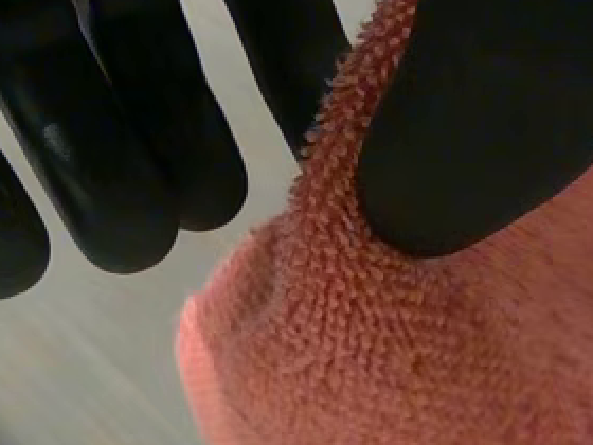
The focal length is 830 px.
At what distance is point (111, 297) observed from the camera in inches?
23.05

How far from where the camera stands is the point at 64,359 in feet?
1.918

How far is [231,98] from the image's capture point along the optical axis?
23.31 inches

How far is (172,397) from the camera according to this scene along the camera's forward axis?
55.8 centimetres

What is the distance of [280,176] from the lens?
573 millimetres

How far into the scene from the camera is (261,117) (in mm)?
585

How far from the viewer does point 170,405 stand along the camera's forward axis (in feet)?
1.829
